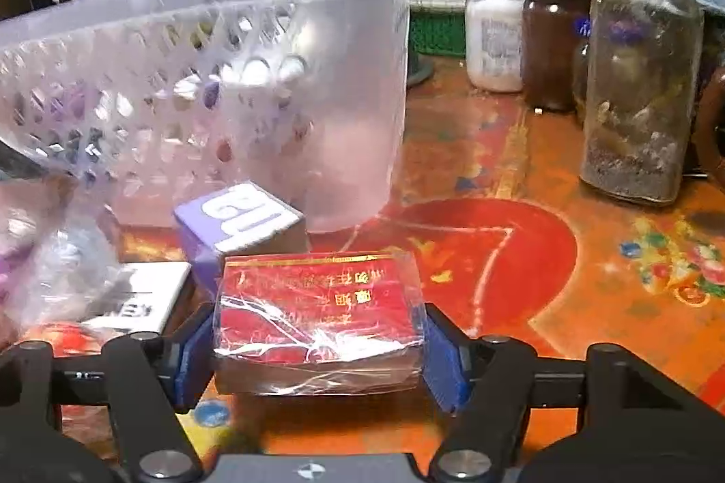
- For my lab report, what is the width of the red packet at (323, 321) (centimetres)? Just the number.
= 5.3
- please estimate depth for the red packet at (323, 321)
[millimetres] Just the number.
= 127
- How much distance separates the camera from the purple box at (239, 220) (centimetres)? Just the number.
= 19.6
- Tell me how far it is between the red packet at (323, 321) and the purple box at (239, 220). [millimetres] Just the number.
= 79
